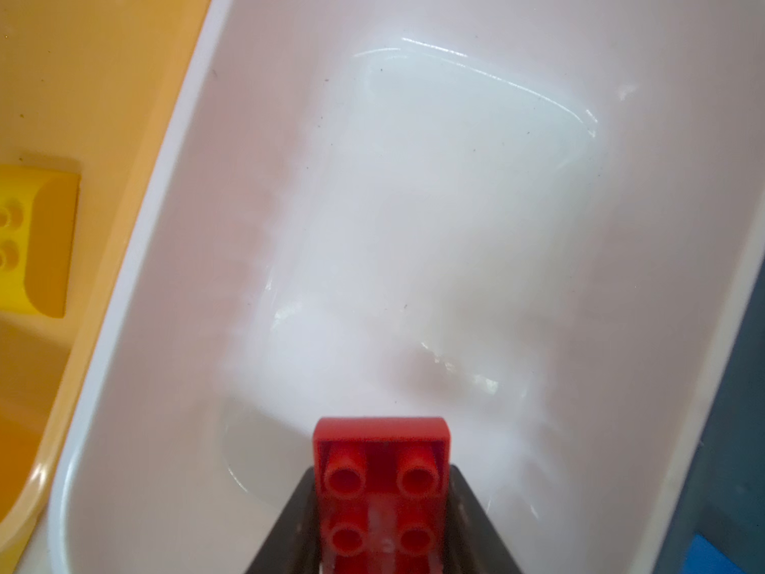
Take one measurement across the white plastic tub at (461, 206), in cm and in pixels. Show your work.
True size ≈ 17.1 cm
Opposite edges: (111, 304), (744, 304)
Size in the image = 744 − 111 = 633 px
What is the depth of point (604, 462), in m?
0.110
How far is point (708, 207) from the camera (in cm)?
10.3
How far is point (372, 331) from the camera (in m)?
0.157
